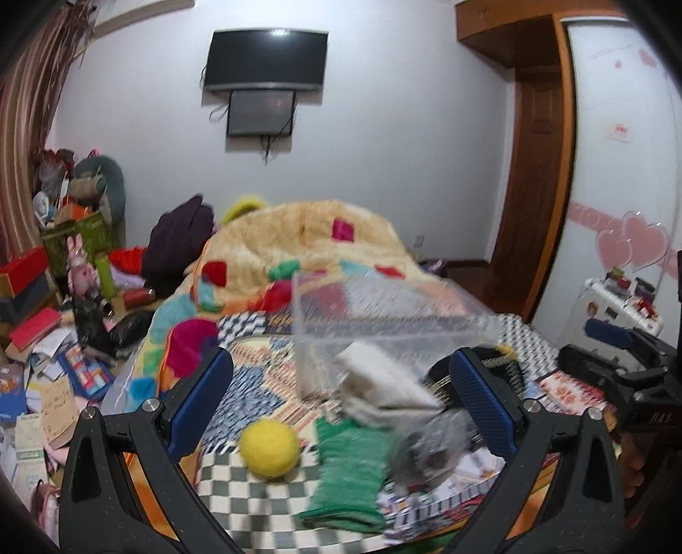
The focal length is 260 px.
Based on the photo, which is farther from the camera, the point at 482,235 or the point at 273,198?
the point at 482,235

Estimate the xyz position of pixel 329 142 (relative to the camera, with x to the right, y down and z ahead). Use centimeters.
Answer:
(-8.1, -84.6, 151.5)

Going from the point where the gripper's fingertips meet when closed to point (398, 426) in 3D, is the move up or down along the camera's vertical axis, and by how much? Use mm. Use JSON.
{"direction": "down", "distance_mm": 76}

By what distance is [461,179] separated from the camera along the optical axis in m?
1.89

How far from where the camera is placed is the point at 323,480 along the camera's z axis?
0.467 ft

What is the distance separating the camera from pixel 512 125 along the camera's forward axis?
1696 mm

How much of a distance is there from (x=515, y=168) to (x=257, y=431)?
2.51 meters

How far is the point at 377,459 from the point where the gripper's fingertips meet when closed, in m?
0.11

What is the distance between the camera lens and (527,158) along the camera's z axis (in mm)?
1630

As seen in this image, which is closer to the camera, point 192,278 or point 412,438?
point 412,438

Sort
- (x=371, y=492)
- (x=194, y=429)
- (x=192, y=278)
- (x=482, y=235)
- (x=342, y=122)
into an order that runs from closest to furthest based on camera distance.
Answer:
(x=194, y=429) → (x=371, y=492) → (x=192, y=278) → (x=342, y=122) → (x=482, y=235)

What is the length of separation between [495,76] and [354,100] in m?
1.44

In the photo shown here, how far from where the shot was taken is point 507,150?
1830mm

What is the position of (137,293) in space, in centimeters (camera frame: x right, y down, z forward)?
(-70.7, 6.3, 70.2)

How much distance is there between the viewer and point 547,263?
1.08 metres

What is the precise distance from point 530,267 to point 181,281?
232.5 centimetres

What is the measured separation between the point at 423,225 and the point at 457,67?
1.39 m

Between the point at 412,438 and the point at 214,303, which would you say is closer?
the point at 412,438

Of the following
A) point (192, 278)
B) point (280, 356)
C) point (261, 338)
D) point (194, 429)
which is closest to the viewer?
point (194, 429)

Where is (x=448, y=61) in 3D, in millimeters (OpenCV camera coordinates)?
(829, -1661, 1399)

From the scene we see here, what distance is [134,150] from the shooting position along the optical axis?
1.13 m

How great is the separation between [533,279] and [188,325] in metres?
2.28

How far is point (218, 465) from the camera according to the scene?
5.98 inches

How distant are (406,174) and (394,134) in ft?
1.02

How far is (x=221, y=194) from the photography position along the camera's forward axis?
146.9 centimetres

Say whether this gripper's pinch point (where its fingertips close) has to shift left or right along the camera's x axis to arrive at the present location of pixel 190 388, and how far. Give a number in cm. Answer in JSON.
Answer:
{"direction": "left", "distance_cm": 5.1}

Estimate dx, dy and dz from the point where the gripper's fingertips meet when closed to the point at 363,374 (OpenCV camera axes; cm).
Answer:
(1.7, 4.4, 6.7)
